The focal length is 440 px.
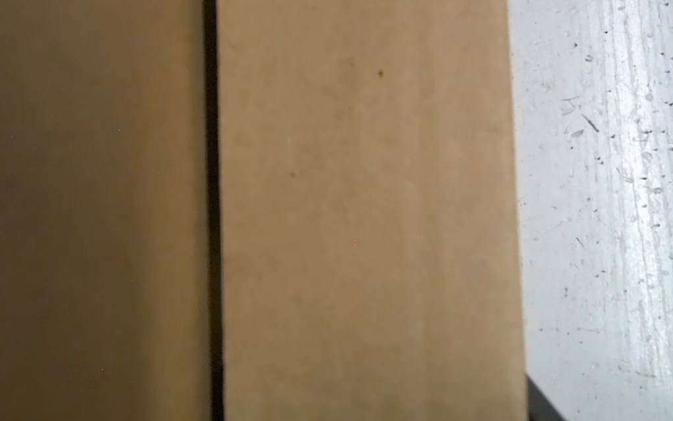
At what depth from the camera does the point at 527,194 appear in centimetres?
22.8

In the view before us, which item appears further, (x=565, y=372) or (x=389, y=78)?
(x=565, y=372)

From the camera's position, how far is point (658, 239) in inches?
8.75

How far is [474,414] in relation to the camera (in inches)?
3.07

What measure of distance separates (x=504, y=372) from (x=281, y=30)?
6.5cm

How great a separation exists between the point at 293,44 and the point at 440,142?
0.03 meters

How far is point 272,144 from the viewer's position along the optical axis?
0.07m

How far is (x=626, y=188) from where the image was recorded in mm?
222

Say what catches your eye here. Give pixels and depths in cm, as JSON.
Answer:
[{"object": "box", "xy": [360, 161], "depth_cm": 7.3}]

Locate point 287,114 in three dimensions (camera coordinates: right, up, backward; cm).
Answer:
(-0.8, 1.5, -7.2)

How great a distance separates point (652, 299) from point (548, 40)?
0.441 ft

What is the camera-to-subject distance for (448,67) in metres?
0.07

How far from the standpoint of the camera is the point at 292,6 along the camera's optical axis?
0.07 metres

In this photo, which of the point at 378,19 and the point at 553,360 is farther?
the point at 553,360

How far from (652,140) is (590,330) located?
9.6cm

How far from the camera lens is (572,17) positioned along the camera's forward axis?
21.5 cm

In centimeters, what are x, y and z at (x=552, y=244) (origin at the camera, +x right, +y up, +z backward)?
(11.3, -1.5, -23.0)

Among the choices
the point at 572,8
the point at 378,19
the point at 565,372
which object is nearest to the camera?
the point at 378,19
